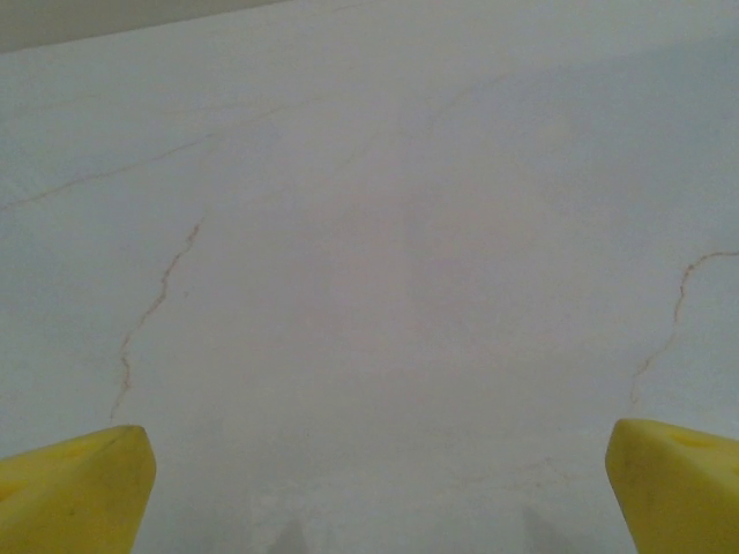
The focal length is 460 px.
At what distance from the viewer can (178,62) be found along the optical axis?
30.8 cm

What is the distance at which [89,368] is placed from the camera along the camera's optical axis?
0.578 feet

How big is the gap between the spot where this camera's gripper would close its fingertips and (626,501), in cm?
5.0

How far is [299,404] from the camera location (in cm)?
15.8

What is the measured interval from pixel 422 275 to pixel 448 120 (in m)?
0.10

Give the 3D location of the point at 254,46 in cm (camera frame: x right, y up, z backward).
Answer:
(-7.9, 15.8, -30.9)

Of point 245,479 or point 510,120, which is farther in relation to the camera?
point 510,120

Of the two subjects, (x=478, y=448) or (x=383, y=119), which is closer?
(x=478, y=448)

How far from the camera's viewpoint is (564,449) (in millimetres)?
141

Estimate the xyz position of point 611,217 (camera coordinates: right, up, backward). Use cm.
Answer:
(10.2, 2.5, -19.1)

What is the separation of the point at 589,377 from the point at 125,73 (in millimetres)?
336

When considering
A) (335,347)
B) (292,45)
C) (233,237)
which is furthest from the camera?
(292,45)

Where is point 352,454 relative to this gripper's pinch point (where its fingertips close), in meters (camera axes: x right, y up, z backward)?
(-0.007, -0.023, -0.053)

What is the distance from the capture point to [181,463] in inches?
5.94

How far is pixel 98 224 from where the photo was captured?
223 millimetres

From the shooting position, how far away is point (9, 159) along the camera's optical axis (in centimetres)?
26.4

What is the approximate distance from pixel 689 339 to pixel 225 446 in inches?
6.45

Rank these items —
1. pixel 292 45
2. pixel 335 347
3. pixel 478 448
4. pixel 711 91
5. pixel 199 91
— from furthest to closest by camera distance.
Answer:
pixel 292 45 → pixel 199 91 → pixel 711 91 → pixel 335 347 → pixel 478 448

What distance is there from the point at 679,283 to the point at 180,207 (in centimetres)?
22.0

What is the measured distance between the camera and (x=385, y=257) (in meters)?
0.19

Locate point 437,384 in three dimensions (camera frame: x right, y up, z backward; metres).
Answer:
(0.023, -0.038, -0.157)

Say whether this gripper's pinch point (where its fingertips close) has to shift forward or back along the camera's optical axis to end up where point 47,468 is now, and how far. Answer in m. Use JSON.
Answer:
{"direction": "back", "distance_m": 0.020}

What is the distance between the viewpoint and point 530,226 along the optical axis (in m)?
0.19

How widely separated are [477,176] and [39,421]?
0.20 m

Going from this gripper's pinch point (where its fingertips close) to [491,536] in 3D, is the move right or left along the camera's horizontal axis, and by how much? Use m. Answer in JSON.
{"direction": "right", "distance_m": 0.033}

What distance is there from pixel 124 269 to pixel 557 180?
201mm

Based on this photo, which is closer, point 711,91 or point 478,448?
point 478,448
